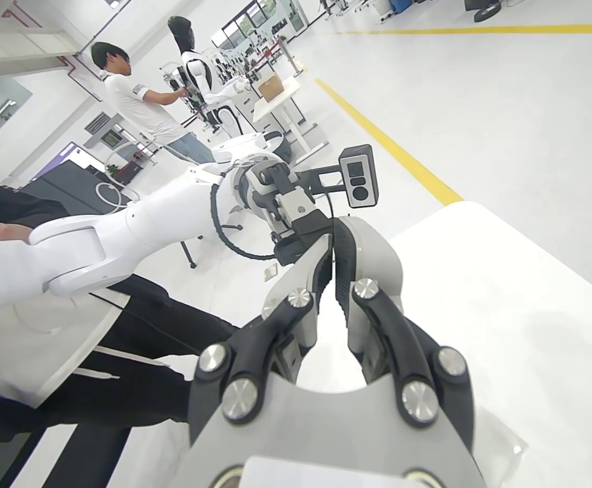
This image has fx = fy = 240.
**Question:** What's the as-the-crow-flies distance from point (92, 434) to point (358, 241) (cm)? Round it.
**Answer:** about 157 cm

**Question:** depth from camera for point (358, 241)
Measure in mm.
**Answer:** about 100 mm

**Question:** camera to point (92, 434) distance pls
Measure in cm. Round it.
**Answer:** about 116 cm

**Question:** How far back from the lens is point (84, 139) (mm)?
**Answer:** about 5857 mm

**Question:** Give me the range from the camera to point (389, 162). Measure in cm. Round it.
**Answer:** about 175 cm

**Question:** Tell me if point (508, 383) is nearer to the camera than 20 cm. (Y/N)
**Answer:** N

